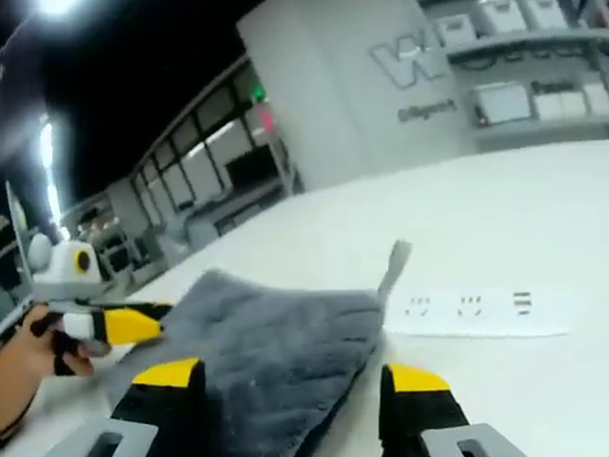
How far from the camera would you say the point at (x=366, y=161) is? (in centimeters) Just the number. 240
If you stretched a string from the point at (x=451, y=136) straight to the point at (x=461, y=113), how long would it be? (in centimeters) Just the number. 23
Answer this for the image: the point at (x=211, y=222) closer to the camera than the point at (x=251, y=310)? no
From where the camera sits, does the point at (x=451, y=136) lie nearer than the point at (x=467, y=231)? no
Please tell me the depth of the point at (x=461, y=113) as seen from the camera. (in centimeters) Just the number. 184
